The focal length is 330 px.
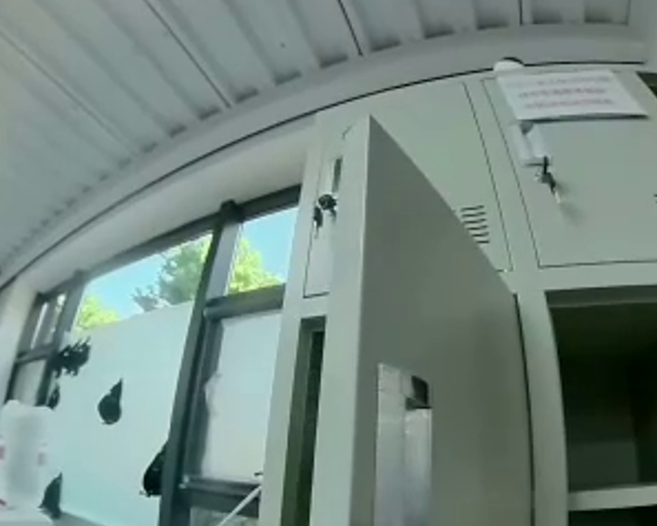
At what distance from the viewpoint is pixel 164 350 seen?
1640 millimetres

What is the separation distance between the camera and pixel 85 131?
6.242 feet

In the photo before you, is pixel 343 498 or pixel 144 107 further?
pixel 144 107

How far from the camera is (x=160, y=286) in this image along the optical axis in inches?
78.23

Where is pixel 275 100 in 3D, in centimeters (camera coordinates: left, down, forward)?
(25.6, -80.0, 165.1)

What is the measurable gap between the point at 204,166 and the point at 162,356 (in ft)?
3.389

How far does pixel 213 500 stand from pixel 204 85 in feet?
6.478

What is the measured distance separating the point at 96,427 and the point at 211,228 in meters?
1.372

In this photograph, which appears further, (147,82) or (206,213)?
(206,213)

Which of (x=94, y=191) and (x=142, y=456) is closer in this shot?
(x=142, y=456)

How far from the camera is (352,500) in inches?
3.58

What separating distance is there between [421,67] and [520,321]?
143.3 centimetres

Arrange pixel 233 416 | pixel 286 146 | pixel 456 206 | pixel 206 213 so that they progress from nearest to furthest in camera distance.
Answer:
pixel 456 206 < pixel 233 416 < pixel 286 146 < pixel 206 213

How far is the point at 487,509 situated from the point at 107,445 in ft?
6.753

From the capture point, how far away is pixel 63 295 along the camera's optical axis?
2.718 meters

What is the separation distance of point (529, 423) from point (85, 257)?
311.4 centimetres

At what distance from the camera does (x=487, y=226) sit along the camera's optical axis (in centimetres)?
39.6

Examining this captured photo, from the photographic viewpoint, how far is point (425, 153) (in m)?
0.512

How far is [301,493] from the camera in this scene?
1.027ft

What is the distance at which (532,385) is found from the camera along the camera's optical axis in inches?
10.70

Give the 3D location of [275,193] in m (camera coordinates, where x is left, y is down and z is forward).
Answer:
(0.294, -0.393, 1.922)

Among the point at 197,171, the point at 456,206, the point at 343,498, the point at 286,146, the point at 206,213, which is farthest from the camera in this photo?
the point at 206,213

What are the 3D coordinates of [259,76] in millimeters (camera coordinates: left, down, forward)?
(341, -955, 1683)
